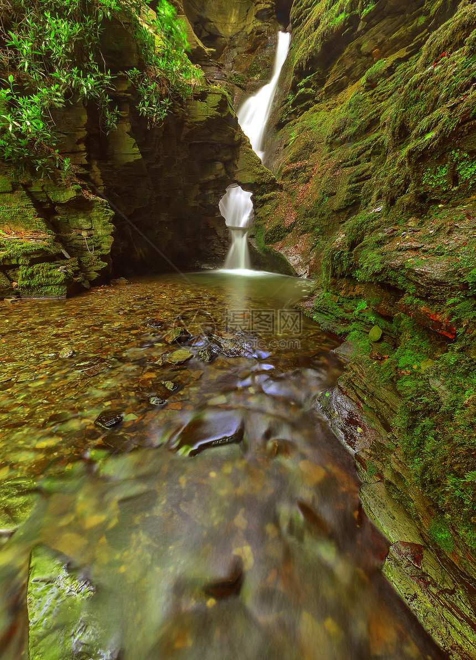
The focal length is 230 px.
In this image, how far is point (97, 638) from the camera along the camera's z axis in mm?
1091

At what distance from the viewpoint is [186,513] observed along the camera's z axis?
1.60 meters

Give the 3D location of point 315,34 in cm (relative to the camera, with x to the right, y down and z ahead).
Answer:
(390, -1493, 1177)

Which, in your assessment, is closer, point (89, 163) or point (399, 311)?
point (399, 311)

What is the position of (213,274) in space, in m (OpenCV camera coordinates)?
(-1.18, -2.74, 11.40)

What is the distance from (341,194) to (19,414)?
34.5 feet

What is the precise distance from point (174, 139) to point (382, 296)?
10.1 meters

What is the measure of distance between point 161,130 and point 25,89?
3883 mm

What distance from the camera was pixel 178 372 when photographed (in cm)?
299

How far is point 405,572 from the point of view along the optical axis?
52.7 inches

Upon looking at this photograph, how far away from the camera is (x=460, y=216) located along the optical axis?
7.73 ft

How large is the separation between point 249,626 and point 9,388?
2900 millimetres

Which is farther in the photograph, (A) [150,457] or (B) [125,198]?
(B) [125,198]

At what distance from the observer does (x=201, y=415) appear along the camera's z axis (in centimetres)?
238

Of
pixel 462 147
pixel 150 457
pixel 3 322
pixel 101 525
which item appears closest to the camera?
pixel 101 525

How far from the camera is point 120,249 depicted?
8.47 metres

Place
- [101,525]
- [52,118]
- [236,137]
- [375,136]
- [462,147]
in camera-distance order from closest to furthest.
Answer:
[101,525] < [462,147] < [52,118] < [375,136] < [236,137]

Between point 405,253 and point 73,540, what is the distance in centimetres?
377

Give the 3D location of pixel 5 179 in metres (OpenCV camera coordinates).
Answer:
(-5.33, -3.46, 5.35)

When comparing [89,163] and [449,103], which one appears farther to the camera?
[89,163]

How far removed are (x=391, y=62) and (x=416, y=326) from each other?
1161 centimetres

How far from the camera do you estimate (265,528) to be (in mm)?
1559

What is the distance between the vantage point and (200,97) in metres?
8.81
